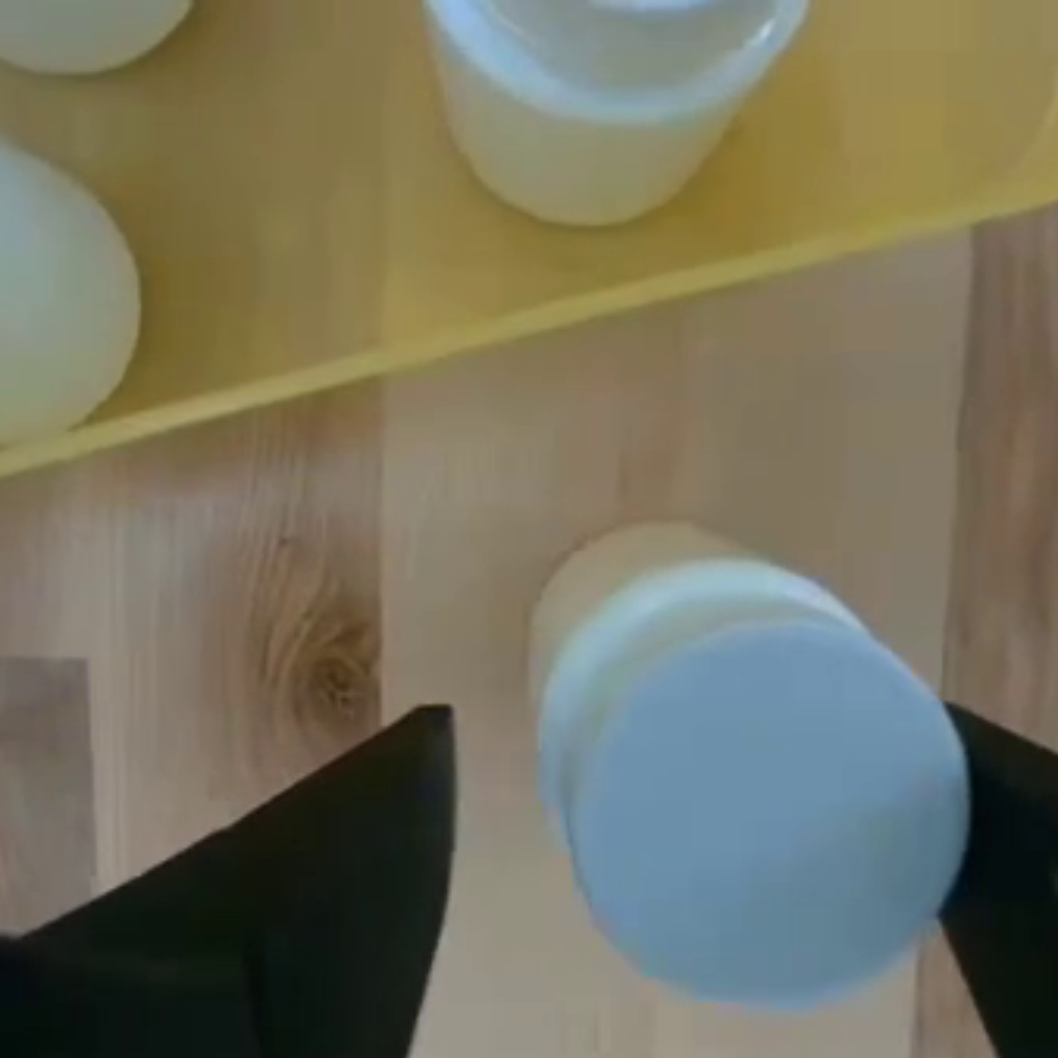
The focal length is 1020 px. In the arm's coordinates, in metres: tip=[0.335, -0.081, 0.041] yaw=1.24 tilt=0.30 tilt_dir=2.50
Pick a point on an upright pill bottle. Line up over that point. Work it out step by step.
Upright pill bottle: at (746, 768)
Spot straight below the gripper: (693, 751)
Error right in the image ~ 0.001 m
Error up in the image ~ 0.004 m
Image right, in the arm's axes = (cos(yaw), sin(yaw)) = (cos(1.24), sin(1.24)) = (0.325, 0.946)
Image up, in the arm's axes = (-sin(yaw), cos(yaw)) = (-0.946, 0.325)
Move = error right * image right + error up * image up = 0.001 * (0.325, 0.946) + 0.004 * (-0.946, 0.325) = (-0.003, 0.002) m
New position = tip + move = (0.335, -0.081) + (-0.003, 0.002) = (0.332, -0.079) m
Distance to move = sqrt((-0.003)**2 + 0.002**2) = 0.004 m
Lined up before moving (within 0.02 m)? 0.004 < 0.02, so yes
